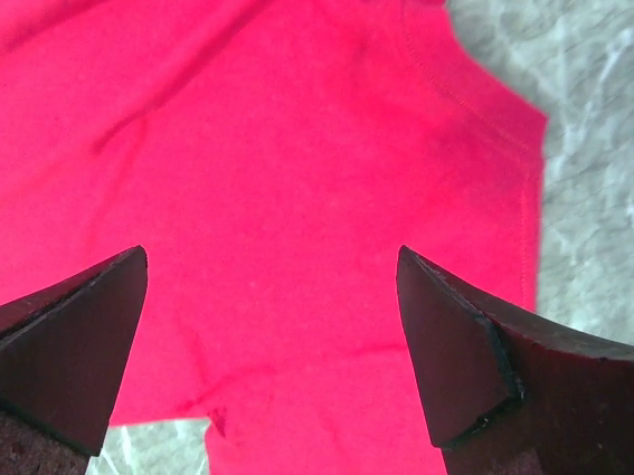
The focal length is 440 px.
aim check on the cloth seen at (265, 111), tolerance 30 millimeters
True or false? Answer: false
Still short of the cloth after the jaws advance 300 millimeters straight ahead? True or false? Answer: false
